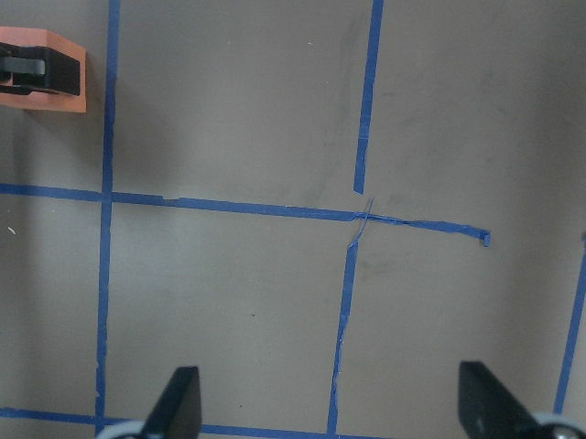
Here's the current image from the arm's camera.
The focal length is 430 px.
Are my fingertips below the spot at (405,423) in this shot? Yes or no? no
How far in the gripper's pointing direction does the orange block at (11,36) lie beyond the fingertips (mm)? 194 mm
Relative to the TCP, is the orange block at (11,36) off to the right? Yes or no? no
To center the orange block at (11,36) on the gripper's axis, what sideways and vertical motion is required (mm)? left: 240 mm, then up: 186 mm
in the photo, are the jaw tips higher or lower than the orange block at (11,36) lower
